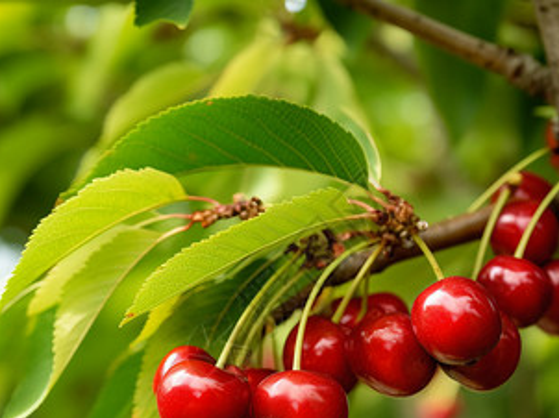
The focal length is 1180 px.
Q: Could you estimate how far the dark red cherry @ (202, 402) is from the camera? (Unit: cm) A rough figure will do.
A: 29
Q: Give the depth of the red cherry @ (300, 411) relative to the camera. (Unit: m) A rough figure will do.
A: 0.29
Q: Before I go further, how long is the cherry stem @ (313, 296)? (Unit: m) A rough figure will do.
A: 0.04
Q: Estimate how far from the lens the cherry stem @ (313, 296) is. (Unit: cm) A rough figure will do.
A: 32
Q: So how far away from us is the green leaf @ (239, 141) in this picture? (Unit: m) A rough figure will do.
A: 0.32
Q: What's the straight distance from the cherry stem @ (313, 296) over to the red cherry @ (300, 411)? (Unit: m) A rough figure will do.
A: 0.04
